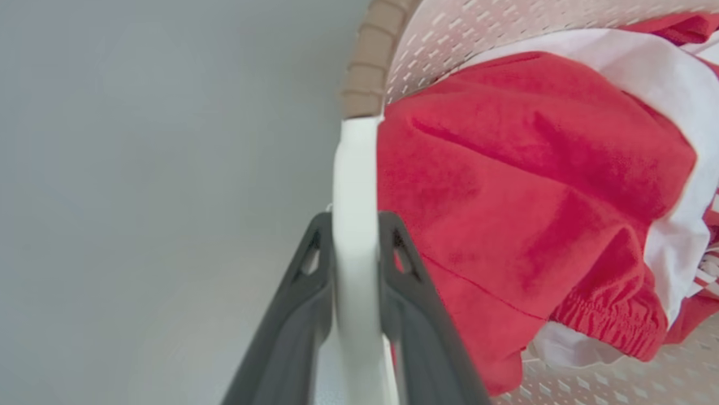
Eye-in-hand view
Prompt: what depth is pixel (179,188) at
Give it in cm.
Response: about 22.6 cm

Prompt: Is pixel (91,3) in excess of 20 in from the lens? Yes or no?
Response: no

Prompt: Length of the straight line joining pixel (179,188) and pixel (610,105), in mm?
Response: about 220 mm

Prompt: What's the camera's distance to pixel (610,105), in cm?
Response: about 16.6 cm

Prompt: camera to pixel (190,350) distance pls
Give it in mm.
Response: about 237 mm

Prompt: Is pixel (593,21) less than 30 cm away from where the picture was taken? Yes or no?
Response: yes

